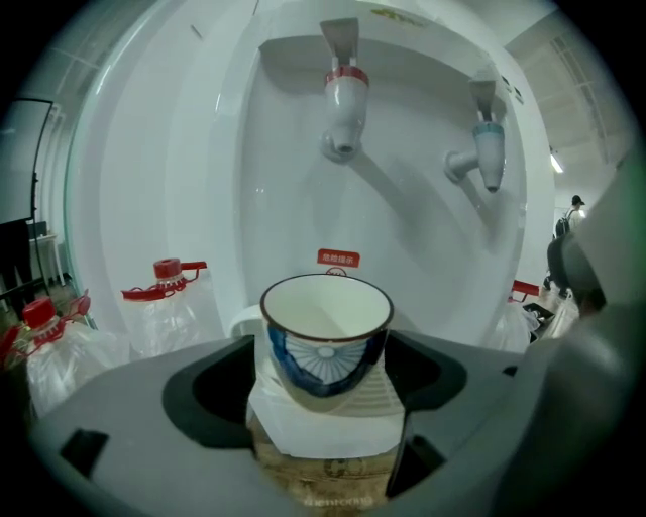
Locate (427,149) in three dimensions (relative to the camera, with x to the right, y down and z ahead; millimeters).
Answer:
(87, -92, 97)

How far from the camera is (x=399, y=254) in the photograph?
0.115 m

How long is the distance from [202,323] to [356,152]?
396 mm

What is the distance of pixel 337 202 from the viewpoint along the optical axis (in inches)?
4.16

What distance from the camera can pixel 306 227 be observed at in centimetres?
10.9

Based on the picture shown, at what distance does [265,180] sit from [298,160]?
0.027m

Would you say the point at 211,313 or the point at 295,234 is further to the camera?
the point at 211,313

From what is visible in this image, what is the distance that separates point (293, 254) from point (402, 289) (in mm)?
96

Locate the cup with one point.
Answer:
(326, 339)

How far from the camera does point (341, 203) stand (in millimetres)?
106

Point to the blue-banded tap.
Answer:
(488, 151)

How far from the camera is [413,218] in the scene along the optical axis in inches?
4.31

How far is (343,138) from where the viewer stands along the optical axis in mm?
61

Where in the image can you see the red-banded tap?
(345, 106)

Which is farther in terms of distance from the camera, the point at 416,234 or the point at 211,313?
the point at 211,313

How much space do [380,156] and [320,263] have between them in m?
0.094

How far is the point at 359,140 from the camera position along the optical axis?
0.094 metres

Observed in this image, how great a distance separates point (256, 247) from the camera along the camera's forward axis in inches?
4.38

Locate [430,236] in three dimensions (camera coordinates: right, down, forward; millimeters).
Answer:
(90, -19, 113)
